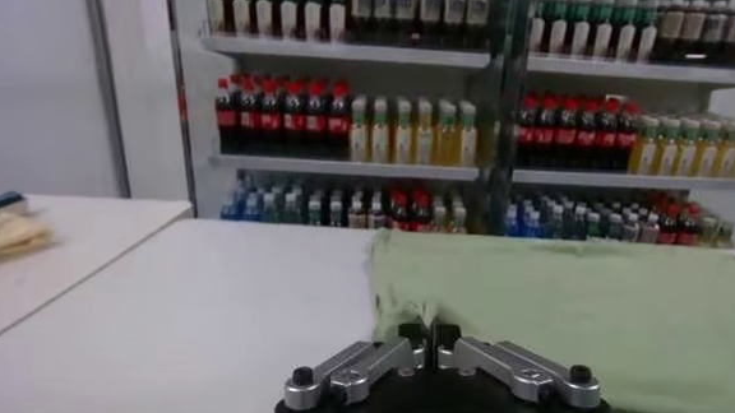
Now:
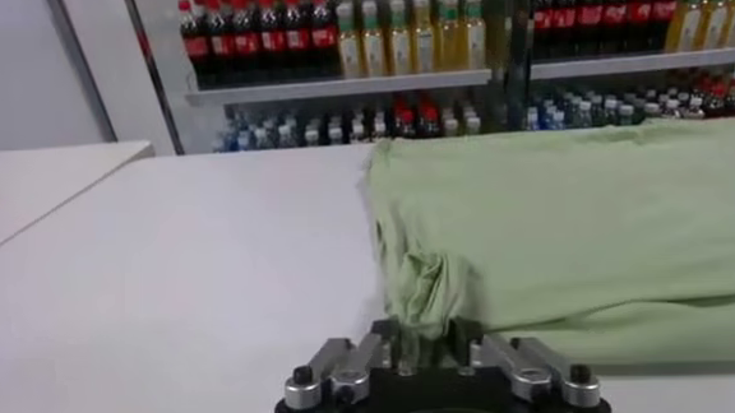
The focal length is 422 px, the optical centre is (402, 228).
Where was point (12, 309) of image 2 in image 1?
[108, 326]
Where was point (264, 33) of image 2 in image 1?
[287, 115]
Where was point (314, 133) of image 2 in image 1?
[317, 203]
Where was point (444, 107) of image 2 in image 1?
[435, 195]
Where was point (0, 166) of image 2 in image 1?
[70, 210]
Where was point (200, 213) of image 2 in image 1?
[240, 271]
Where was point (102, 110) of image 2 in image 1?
[121, 155]
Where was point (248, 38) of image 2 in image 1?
[272, 117]
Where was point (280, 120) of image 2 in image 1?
[287, 188]
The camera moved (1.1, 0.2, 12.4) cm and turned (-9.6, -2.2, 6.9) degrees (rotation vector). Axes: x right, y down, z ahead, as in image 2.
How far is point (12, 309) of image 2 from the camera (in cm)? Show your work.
In image 1: (108, 326)
Lens distortion: small
Corrected for the turn = (108, 326) rotated by (9.6, 2.2, -6.9) degrees = (149, 284)
Shift in x = 149 - 12 = 137 px
Pixels from centre = 149 - 402 = -253 px
Depth = (focal length * move right - pixels from centre * move ahead) / shift = (422 * 1.1 - (-253) * 12.4) / 137 = (464.2 - (-3137.2)) / 137 = 3601.4 / 137 = 26.3 cm
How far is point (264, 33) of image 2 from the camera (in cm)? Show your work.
In image 1: (287, 115)
Lens distortion: small
Corrected for the turn = (287, 115) rotated by (9.6, 2.2, -6.9) degrees = (280, 52)
Shift in y = 52 - 33 = 19 px
Pixels from centre = 52 - 228 = -176 px
Depth = (focal length * move down - pixels from centre * move ahead) / shift = (422 * 0.2 - (-176) * 12.4) / 19 = (84.4 - (-2182.4)) / 19 = 2266.8 / 19 = 119.3 cm
